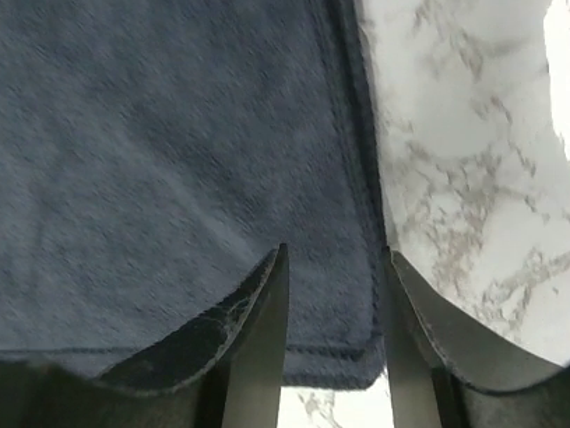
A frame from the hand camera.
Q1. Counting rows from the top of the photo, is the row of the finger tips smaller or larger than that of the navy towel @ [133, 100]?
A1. larger

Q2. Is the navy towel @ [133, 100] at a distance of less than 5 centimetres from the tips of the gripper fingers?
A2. no

